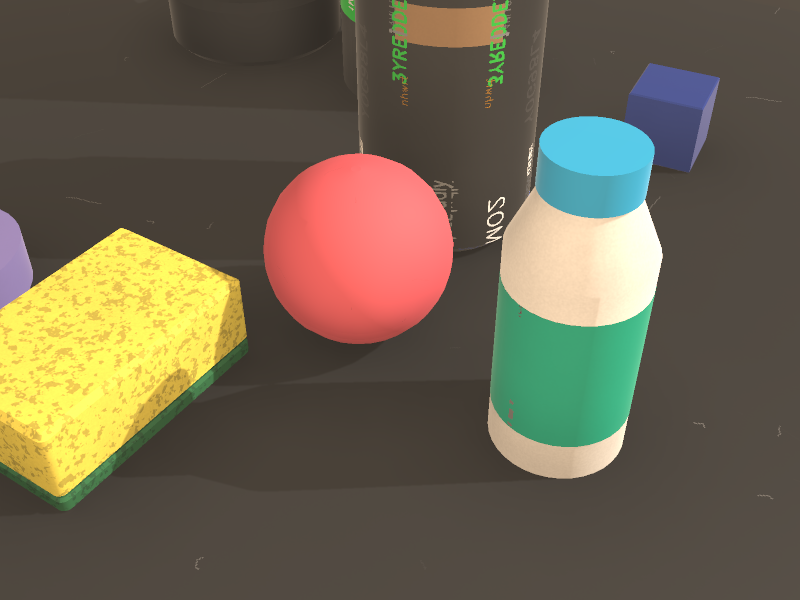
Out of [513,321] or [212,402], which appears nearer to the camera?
[513,321]

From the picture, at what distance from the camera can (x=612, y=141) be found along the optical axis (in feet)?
0.855

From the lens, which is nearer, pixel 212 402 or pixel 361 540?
pixel 361 540

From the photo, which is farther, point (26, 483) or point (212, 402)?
point (212, 402)

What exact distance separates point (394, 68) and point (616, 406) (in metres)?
0.143

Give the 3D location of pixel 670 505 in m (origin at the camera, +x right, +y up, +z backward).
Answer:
(0.083, -0.063, -0.304)

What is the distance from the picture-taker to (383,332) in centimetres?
33.5

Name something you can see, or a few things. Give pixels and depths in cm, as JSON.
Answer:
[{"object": "sponge", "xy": [108, 360], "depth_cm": 30.4}, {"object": "cube", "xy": [673, 113], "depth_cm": 43.3}]

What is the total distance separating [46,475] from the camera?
0.291 m

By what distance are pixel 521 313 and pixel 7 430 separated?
0.153 metres

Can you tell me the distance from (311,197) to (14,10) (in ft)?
1.164

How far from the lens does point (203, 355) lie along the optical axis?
0.332 m

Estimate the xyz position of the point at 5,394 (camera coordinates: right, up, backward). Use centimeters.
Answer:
(-11.7, -2.8, -29.3)

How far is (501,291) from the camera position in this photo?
0.287 meters

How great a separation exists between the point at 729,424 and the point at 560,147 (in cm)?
12.8

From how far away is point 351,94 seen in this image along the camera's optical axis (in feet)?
1.653

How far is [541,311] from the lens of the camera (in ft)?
0.893

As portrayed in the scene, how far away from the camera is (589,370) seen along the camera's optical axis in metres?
0.281
